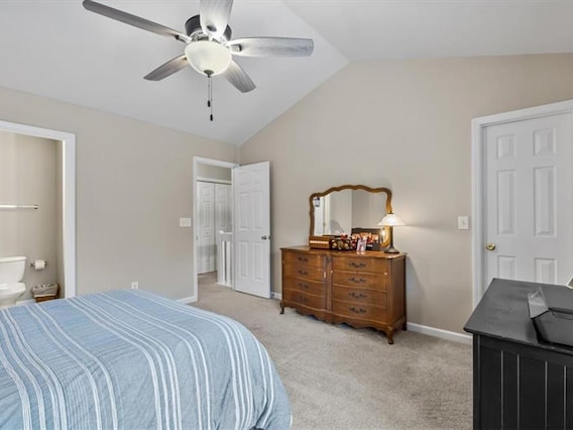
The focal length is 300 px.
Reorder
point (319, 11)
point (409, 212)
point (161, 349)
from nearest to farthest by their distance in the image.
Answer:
point (161, 349) → point (319, 11) → point (409, 212)

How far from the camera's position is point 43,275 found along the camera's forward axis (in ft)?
12.8

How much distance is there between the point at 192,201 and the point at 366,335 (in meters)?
2.89

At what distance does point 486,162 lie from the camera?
285 cm

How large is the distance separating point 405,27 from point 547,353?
102 inches

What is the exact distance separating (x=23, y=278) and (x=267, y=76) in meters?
4.02

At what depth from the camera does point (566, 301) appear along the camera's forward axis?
1061 mm

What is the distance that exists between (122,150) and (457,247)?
12.6 ft

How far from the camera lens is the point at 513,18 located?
7.11 ft

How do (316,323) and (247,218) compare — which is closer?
(316,323)

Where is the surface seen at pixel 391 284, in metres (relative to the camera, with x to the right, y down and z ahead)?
(1.02, 0.67, 2.95)

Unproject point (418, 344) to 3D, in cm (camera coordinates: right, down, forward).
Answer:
(124, 123, 286)

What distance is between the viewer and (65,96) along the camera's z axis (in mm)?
2992

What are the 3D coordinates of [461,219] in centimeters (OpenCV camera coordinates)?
(168, 4, 293)

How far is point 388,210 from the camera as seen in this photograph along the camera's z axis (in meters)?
3.33

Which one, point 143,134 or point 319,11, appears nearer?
point 319,11

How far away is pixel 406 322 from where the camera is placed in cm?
324

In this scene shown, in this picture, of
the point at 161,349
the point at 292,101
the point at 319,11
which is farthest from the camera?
the point at 292,101

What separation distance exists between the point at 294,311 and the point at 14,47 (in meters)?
3.80

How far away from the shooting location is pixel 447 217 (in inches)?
119

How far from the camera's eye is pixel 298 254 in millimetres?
3598

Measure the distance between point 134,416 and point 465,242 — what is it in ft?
9.72

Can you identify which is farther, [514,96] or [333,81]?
[333,81]
